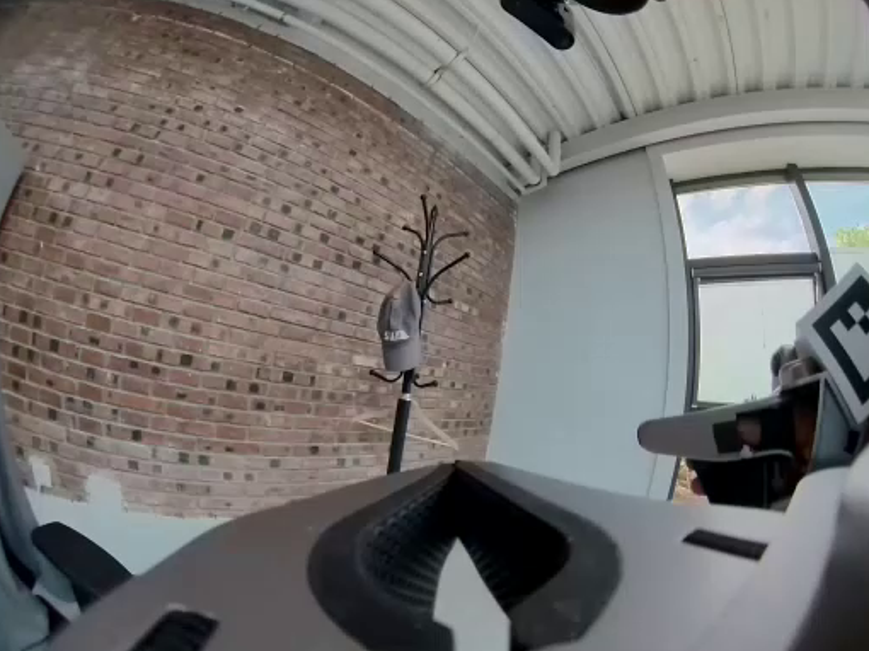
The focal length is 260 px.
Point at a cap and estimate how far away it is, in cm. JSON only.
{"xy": [399, 312], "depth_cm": 85.0}
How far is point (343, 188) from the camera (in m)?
1.12
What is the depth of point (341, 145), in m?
1.09
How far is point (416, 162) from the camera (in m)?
1.42
